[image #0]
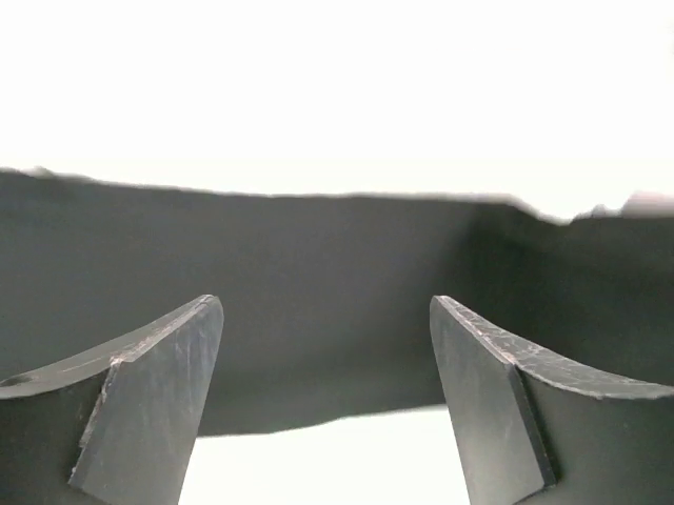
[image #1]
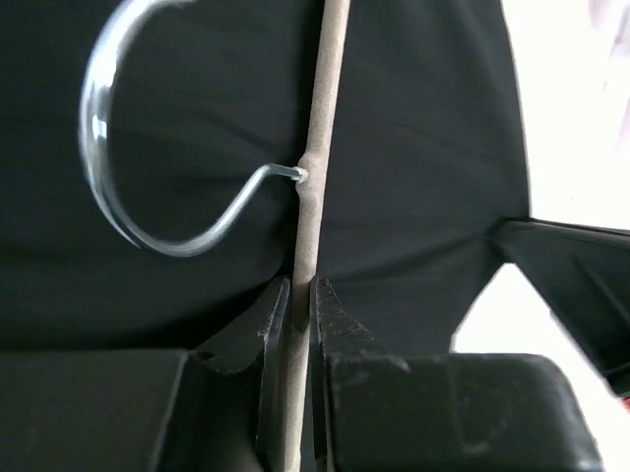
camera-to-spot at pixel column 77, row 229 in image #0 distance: 12.9 inches
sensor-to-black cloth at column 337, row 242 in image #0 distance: 16.8 inches
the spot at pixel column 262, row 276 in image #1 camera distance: 5.5 inches
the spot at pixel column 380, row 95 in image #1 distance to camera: 6.2 inches
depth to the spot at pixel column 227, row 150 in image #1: 4.9 inches
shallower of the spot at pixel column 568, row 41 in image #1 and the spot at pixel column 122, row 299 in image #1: The spot at pixel column 122, row 299 in image #1
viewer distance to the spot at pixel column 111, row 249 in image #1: 4.2 inches
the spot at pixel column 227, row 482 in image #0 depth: 14.6 inches
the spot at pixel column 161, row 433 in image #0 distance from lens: 4.0 inches
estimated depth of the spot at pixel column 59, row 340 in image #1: 4.1 inches
